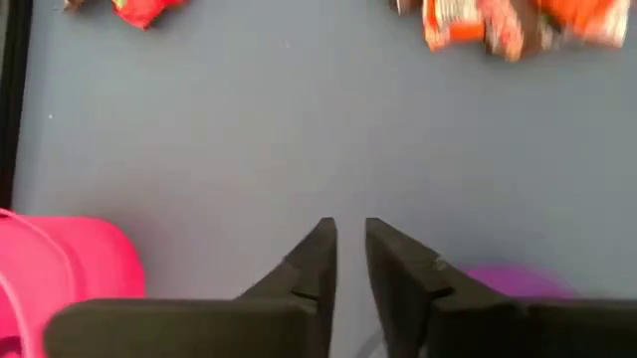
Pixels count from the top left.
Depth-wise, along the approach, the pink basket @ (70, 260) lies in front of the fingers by 0.071 m.
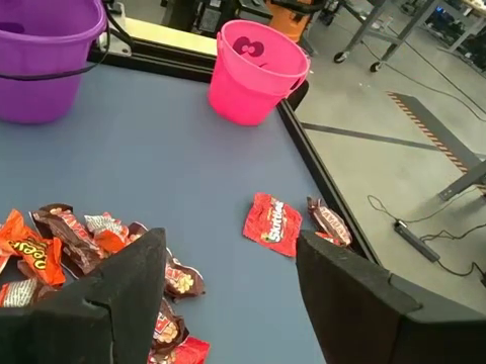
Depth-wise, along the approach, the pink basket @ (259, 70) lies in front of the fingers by 0.386 m.
